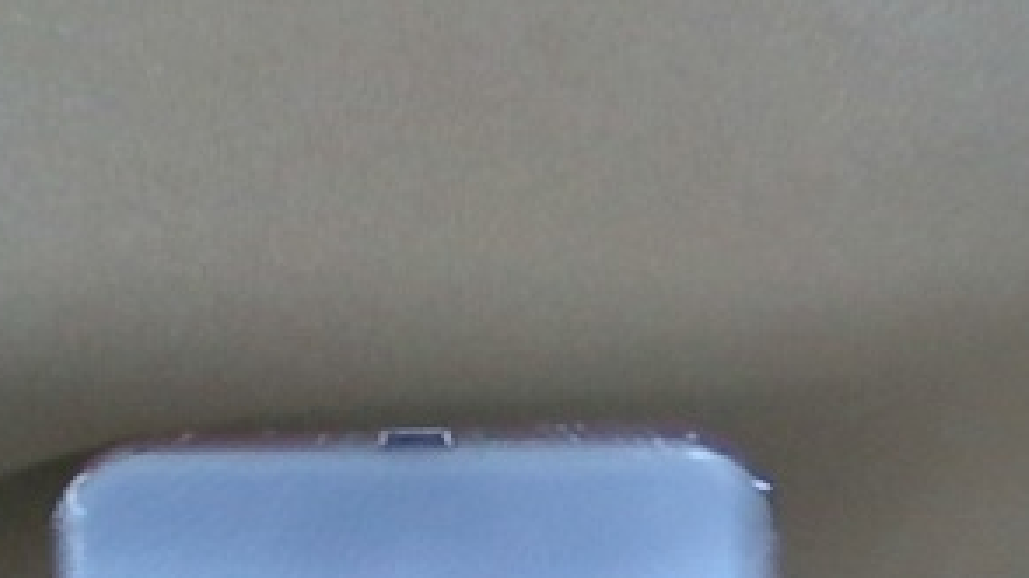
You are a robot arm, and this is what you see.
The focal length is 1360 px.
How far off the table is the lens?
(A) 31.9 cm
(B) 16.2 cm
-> (B)
